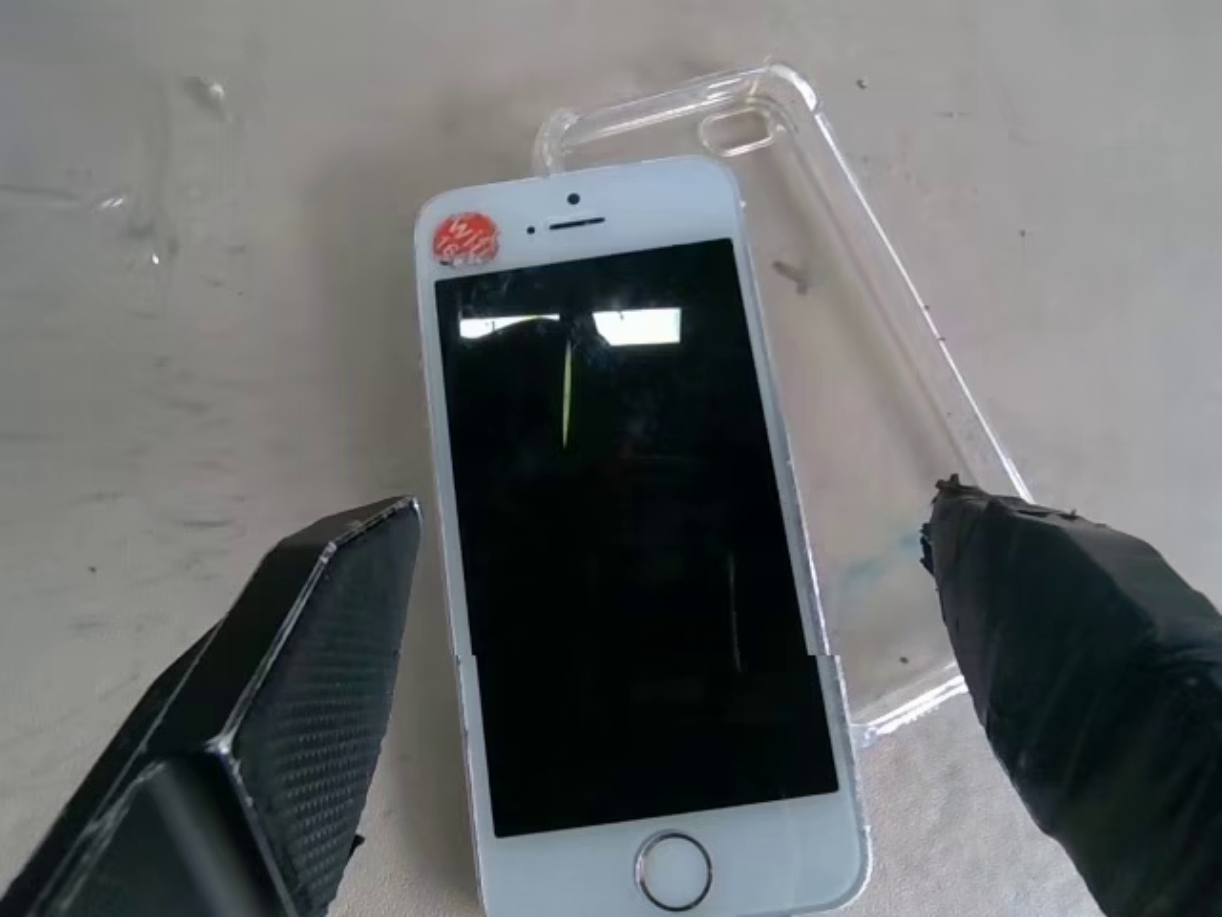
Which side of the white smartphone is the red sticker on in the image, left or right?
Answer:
left
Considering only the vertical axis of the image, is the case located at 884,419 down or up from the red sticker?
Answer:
down
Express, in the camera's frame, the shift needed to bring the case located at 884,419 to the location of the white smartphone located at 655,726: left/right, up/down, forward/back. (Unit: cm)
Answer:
left: 4.6 centimeters, down: 4.6 centimeters, back: 3.6 centimeters
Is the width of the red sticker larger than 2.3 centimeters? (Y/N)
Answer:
N
